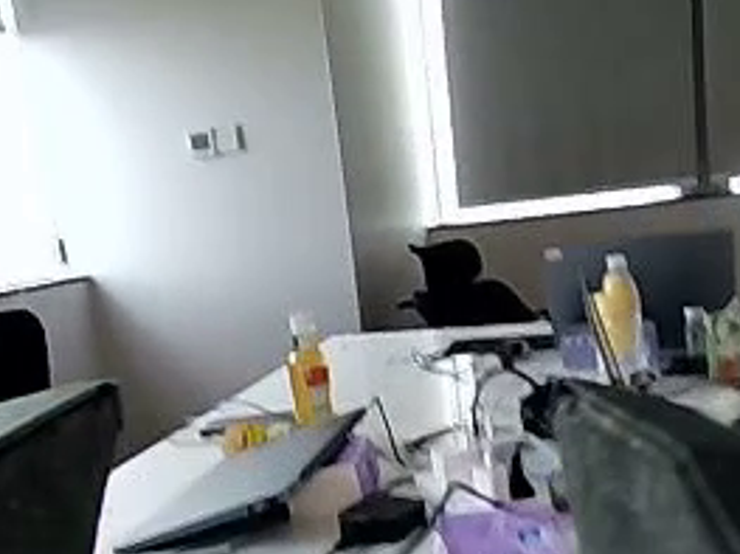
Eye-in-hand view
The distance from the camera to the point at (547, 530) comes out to 73.5 centimetres.
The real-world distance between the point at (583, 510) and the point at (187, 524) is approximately 87.1 centimetres.
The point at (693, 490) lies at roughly 7.0 centimetres from the camera.
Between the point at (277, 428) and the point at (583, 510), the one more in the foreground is the point at (583, 510).
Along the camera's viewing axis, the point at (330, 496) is 95.5 centimetres out.
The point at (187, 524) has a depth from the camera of 89.9 centimetres.
